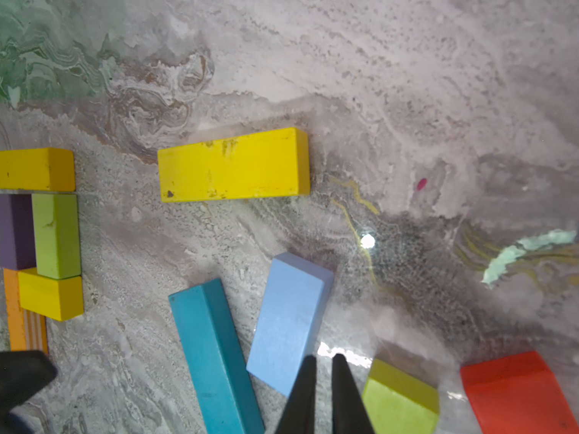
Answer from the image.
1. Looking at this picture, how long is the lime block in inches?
2.4 inches
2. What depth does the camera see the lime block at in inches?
7.5 inches
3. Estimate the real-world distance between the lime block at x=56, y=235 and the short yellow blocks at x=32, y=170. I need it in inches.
2.0 inches
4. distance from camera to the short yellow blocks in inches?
7.7 inches
